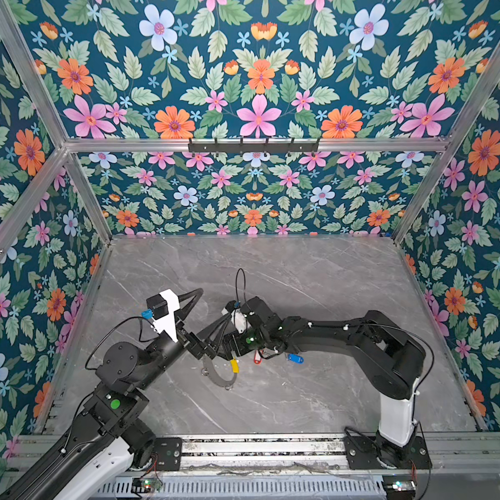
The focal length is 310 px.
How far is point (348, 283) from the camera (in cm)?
109.6
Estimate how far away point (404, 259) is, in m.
1.224
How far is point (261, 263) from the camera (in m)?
1.148
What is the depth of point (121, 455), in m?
0.617
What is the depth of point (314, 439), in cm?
78.5
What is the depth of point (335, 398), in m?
0.848
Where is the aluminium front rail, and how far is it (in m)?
(288, 453), 0.766 m
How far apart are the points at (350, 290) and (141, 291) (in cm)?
73.6
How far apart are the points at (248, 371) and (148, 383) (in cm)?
40.3
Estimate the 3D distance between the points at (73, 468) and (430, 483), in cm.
76.6
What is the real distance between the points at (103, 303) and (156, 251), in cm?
27.6
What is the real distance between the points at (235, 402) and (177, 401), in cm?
15.9
